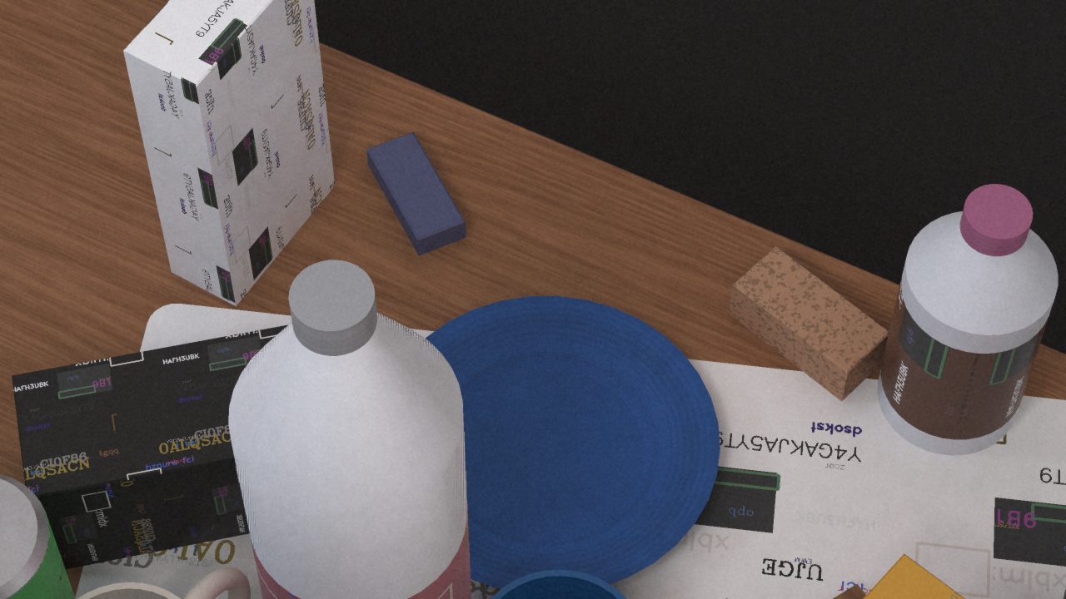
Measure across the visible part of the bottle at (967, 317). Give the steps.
Physical size ≈ 6.7 cm
Edge pixels: (896, 300), (1041, 336)
Size in pixels = √((1041 − 896)² + (336 − 300)²) = 149 px
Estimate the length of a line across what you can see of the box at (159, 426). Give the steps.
Physical size ≈ 9.5 cm
Edge pixels: (146, 351), (182, 546)
Size in pixels = √((182 − 146)² + (546 − 351)²) = 198 px
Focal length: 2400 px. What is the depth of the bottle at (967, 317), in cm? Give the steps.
Distance from the camera = focal length × physical size ÷ size in pixels = 2400 × 6.7 ÷ 149 = 107.9 cm
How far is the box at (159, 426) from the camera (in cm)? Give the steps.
Distance from the camera = focal length × physical size ÷ size in pixels = 2400 × 9.5 ÷ 198 = 115.2 cm
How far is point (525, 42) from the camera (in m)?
1.729
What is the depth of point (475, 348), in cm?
117.8
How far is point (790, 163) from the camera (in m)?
1.686
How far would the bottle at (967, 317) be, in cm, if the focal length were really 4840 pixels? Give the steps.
Distance from the camera = focal length × physical size ÷ size in pixels = 4840 × 6.7 ÷ 149 = 217.6 cm
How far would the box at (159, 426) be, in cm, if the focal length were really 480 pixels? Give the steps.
Distance from the camera = focal length × physical size ÷ size in pixels = 480 × 9.5 ÷ 198 = 23.0 cm
